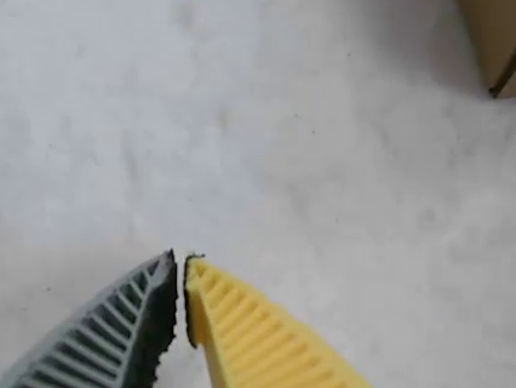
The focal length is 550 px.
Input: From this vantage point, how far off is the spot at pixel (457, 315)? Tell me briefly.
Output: In this image, the depth of the spot at pixel (457, 315) is roughly 16.1 cm.
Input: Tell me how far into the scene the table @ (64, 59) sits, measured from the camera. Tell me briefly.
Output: The z-distance from the camera to the table @ (64, 59) is 20.9 cm.
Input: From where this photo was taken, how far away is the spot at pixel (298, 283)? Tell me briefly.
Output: Looking through the camera, the spot at pixel (298, 283) is about 16.9 cm away.
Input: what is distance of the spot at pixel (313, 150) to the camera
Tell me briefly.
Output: In this image, the depth of the spot at pixel (313, 150) is roughly 18.4 cm.
